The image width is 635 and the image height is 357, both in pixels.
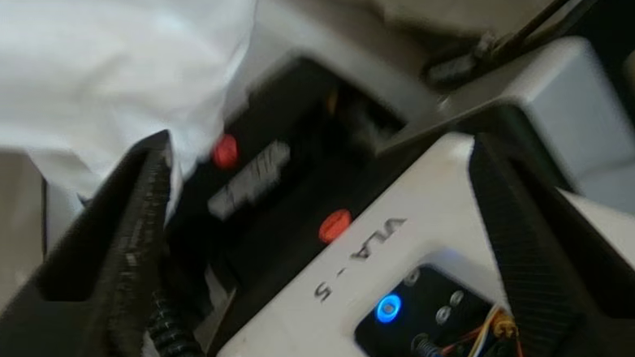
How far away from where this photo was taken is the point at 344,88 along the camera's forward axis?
0.540m

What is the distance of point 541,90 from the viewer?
0.990ft

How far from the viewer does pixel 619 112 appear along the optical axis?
12.96 inches

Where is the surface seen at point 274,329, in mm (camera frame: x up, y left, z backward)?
(-77, 22, -268)

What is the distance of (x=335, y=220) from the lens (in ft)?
1.004

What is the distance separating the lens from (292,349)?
25.4 centimetres

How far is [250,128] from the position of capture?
1.680 ft

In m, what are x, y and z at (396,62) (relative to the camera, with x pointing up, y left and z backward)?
(0.117, -0.079, -0.539)

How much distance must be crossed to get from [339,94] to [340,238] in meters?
0.277

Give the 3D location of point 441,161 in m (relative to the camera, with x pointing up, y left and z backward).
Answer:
(0.009, -0.066, -0.291)

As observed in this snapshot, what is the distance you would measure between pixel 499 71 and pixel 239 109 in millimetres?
262

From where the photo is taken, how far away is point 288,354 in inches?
9.94

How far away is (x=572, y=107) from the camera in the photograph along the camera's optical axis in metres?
0.312

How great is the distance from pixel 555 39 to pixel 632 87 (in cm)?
6.1

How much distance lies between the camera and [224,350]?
280 millimetres
